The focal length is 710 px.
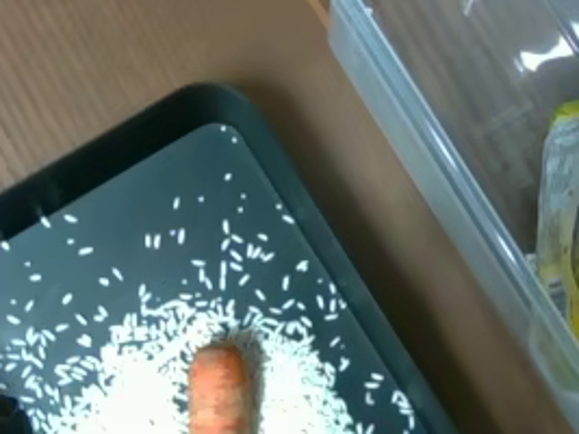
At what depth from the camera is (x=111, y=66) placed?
0.356m

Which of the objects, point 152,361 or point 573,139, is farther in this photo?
point 152,361

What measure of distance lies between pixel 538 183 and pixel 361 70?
114 millimetres

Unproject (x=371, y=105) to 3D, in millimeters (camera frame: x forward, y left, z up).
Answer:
(345, -41, 55)

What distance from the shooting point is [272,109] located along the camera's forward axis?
357 mm

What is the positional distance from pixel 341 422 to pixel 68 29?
235 millimetres

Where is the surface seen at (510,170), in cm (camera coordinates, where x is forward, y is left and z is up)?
(35.5, -11.5, 2.4)

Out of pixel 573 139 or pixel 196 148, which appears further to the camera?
pixel 196 148

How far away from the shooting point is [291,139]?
35.6 centimetres

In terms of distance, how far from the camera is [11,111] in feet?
1.158

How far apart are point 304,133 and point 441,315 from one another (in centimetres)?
11.4

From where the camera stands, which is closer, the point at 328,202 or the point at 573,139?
the point at 573,139

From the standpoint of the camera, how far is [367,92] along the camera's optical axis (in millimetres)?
339

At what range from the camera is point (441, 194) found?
1.012ft

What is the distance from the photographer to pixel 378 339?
1.119 feet

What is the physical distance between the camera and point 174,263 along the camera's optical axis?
0.347 meters

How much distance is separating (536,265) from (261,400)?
14.4 cm

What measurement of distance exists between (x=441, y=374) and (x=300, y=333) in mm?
73

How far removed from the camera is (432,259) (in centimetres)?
35.2

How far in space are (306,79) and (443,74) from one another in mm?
71

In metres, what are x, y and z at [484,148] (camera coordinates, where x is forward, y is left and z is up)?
(0.356, -0.101, 0.035)
